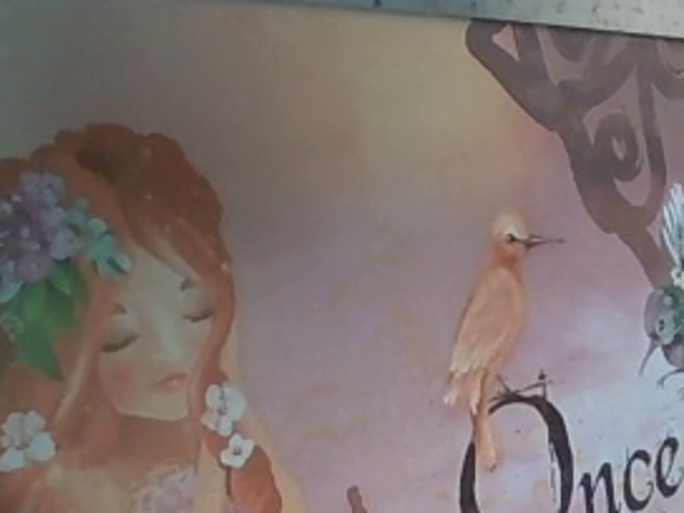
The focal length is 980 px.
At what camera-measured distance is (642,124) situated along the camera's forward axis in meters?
0.170

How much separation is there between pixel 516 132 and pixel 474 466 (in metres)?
0.051

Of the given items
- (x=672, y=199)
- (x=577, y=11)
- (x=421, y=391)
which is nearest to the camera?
(x=421, y=391)

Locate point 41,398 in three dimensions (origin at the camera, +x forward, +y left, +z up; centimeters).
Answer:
(10.0, 3.0, -1.4)

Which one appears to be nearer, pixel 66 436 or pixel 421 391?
pixel 66 436

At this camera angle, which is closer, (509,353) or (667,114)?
(509,353)

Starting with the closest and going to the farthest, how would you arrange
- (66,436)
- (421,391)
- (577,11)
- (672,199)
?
(66,436)
(421,391)
(672,199)
(577,11)

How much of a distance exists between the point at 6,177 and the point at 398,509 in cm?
6.5

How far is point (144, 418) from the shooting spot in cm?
10.7

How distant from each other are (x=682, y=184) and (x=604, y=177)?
0.024 meters

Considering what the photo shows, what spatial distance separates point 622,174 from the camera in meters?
0.166

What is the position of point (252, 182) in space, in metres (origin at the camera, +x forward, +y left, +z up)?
(0.118, 0.010, 0.009)

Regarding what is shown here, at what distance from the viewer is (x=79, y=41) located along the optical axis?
10.5 cm

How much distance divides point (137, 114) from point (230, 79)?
0.043ft

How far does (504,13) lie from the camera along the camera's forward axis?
0.279m

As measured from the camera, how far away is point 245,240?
11.7 cm

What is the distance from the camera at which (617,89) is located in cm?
16.6

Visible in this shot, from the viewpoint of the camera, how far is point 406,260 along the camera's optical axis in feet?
0.436

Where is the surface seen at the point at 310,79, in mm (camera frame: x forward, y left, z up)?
(124, 4, 22)

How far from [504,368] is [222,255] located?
51 millimetres

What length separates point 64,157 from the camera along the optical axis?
0.103 metres

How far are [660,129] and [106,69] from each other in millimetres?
105

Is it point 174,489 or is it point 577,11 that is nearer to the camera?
point 174,489
